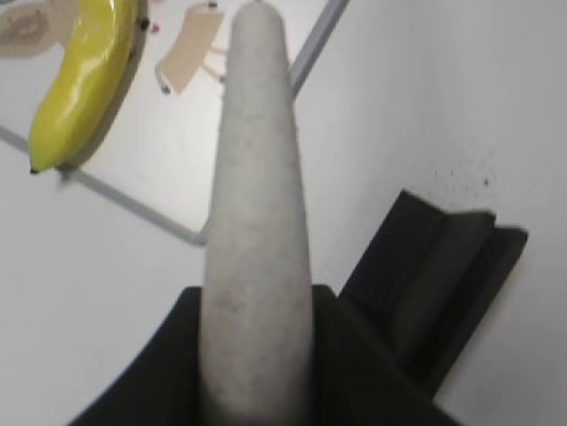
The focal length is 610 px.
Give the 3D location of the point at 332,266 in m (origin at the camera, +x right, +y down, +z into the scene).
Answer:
(0.031, 0.034, 0.381)

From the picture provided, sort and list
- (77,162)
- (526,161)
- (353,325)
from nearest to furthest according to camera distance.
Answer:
(353,325), (526,161), (77,162)

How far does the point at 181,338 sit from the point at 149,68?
0.324 m

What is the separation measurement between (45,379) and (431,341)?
0.278 metres

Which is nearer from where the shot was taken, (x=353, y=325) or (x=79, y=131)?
(x=353, y=325)

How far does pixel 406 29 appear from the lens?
14.68 inches

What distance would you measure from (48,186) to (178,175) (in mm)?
93

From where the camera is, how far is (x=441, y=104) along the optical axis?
37.1 centimetres

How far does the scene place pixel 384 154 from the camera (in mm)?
376

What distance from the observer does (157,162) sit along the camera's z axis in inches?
15.36

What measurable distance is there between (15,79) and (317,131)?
207 mm

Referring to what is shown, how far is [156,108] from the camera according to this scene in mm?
390

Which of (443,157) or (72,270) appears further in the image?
(72,270)

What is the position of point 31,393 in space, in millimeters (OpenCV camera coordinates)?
(-171, 122, 412)

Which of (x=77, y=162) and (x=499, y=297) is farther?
(x=77, y=162)

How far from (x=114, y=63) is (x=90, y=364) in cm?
19.8

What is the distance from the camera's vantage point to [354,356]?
0.296ft

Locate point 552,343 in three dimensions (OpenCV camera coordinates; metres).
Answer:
(0.157, 0.076, 0.364)

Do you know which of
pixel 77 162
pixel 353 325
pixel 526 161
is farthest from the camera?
pixel 77 162

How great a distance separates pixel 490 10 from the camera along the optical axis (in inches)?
14.40

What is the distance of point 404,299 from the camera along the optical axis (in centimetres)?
33.0

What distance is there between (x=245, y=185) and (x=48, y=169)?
1.031ft

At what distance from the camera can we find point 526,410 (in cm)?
36.7
